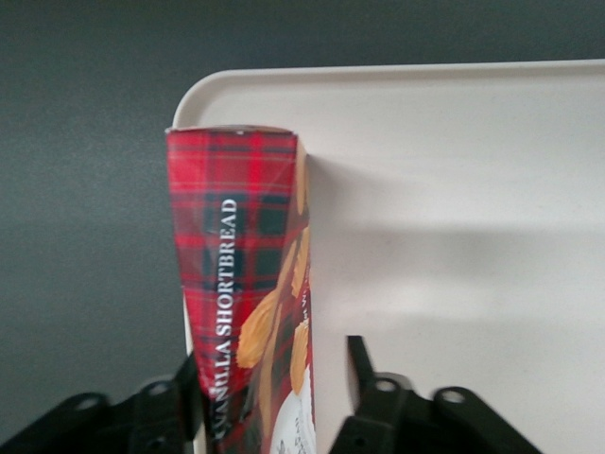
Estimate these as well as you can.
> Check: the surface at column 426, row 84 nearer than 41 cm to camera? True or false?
true
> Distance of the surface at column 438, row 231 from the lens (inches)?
approximately 8.4 in
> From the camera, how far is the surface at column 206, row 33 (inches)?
approximately 8.1 in
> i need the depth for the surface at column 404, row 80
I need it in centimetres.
approximately 20.5 cm
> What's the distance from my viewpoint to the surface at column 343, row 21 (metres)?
approximately 0.203 m
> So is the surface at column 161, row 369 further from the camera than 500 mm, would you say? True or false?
false
